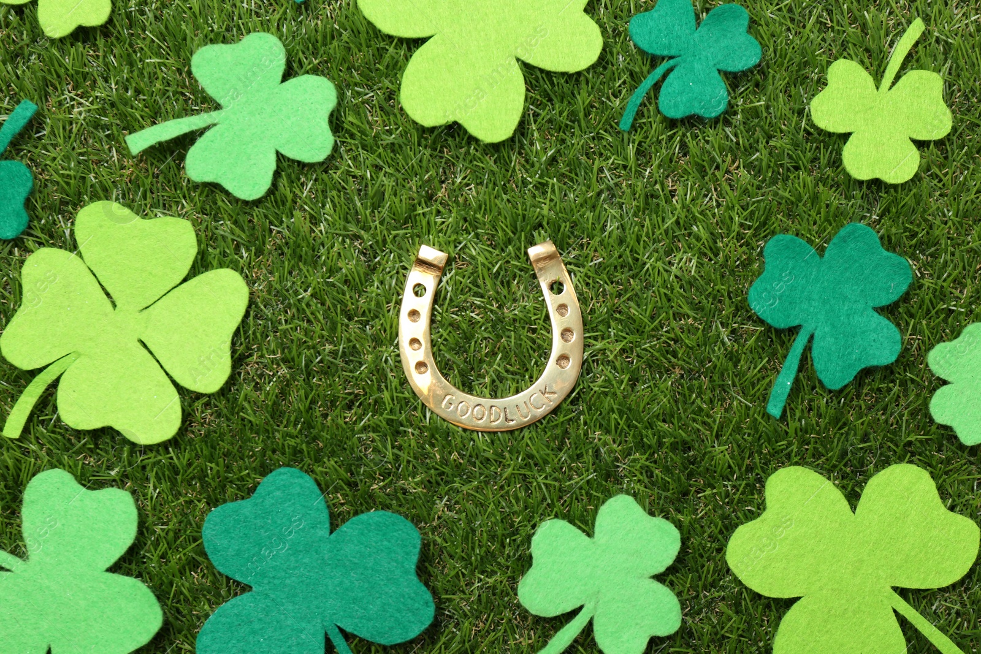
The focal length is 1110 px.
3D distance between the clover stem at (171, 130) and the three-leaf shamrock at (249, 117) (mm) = 39
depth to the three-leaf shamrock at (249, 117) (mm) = 539
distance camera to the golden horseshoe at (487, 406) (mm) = 526
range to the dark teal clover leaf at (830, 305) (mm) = 532
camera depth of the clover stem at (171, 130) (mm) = 539
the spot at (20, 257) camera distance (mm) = 538
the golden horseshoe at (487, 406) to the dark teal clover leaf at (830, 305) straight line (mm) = 172
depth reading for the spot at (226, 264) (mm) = 536
